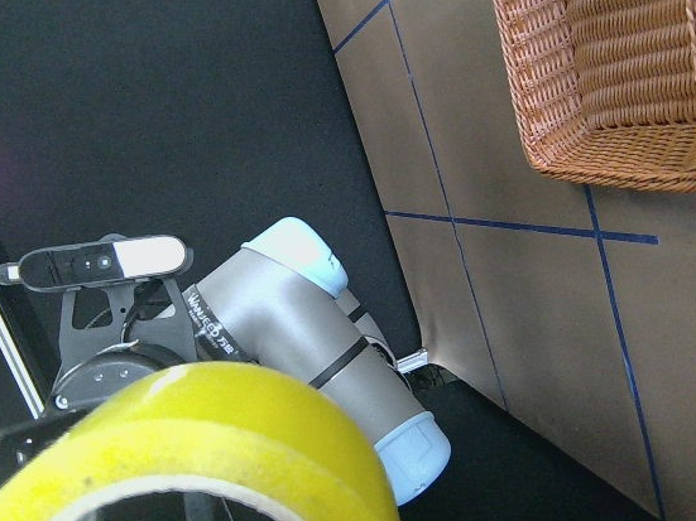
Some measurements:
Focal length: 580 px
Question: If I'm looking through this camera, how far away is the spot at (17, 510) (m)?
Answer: 0.10 m

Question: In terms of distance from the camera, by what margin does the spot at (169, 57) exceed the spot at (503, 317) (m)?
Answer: 0.31 m

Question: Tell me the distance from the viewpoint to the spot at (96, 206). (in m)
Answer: 1.33 m

